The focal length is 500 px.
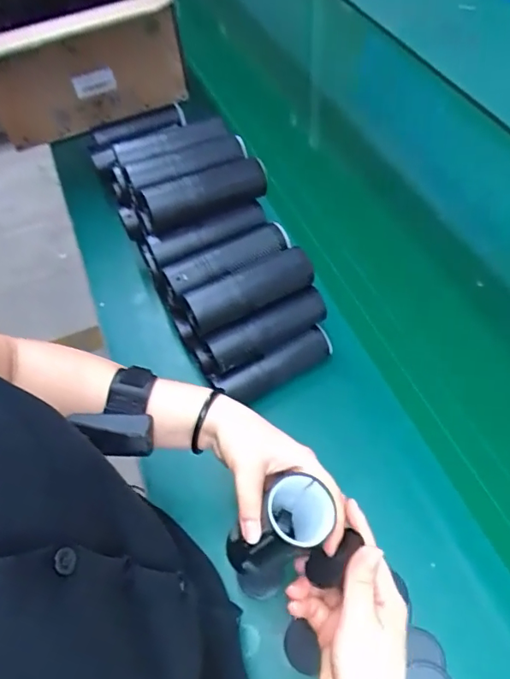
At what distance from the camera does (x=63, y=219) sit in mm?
2109

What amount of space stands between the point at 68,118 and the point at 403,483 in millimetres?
981

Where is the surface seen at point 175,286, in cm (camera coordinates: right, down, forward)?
(-9.8, -6.6, 62.5)

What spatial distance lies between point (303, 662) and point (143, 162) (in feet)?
2.058

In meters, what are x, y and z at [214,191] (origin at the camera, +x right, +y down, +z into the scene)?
(-0.052, -0.190, 0.646)

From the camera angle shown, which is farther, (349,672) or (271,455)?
(271,455)

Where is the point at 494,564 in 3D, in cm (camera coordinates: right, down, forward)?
(26.4, 24.9, 55.7)

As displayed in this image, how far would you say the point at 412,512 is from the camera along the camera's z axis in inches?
23.19

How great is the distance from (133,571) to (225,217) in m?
0.490

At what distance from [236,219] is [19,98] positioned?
633 millimetres

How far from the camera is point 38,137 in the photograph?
3.505ft

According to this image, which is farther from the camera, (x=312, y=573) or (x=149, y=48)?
(x=149, y=48)

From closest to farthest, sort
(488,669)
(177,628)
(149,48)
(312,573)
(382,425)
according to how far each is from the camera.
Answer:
(177,628) < (312,573) < (488,669) < (382,425) < (149,48)

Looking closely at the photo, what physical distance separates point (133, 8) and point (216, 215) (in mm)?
501

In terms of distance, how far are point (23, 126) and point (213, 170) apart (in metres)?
0.630

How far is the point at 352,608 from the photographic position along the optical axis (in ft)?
1.096

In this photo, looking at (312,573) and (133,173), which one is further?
(133,173)

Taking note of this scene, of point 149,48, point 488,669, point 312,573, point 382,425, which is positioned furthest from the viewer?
point 149,48

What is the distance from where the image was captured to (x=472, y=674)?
1.628 feet

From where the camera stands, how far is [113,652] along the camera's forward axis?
0.231 meters

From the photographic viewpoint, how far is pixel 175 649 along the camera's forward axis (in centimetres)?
29.0

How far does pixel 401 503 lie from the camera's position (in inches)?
23.45

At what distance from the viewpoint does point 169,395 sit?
0.444 meters
